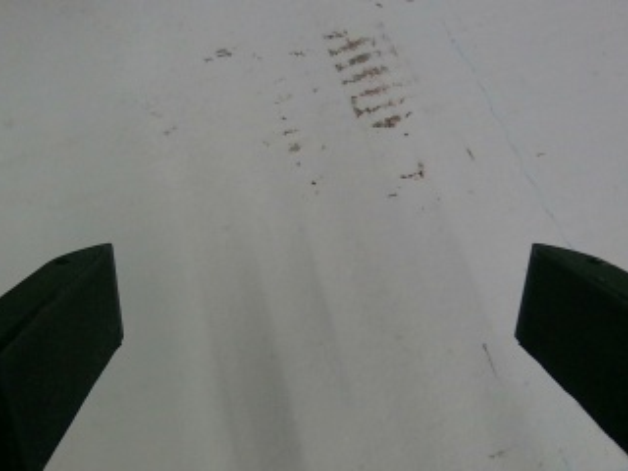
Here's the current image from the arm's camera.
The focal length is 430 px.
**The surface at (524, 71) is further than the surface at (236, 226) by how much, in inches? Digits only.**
2.0

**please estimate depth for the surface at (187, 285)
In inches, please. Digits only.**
7.8

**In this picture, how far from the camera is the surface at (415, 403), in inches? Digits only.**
7.6

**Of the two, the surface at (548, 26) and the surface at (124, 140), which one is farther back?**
surface at (548, 26)

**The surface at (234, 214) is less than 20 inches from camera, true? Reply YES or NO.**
YES

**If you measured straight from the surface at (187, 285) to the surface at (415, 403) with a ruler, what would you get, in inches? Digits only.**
4.6

